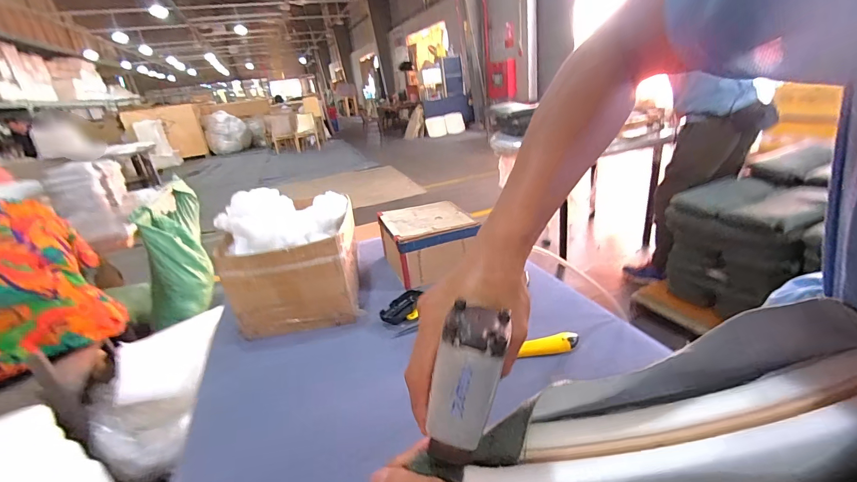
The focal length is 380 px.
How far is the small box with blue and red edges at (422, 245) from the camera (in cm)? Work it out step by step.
Opposite edges: (382, 243), (480, 225)
Physical span ≈ 25.8 cm
Apparent span = √((480 − 382)² + (243 − 225)²) = 100 px
Distance = focal length × physical span / apparent span = 380 × 25.8 / 100 = 98.0 cm
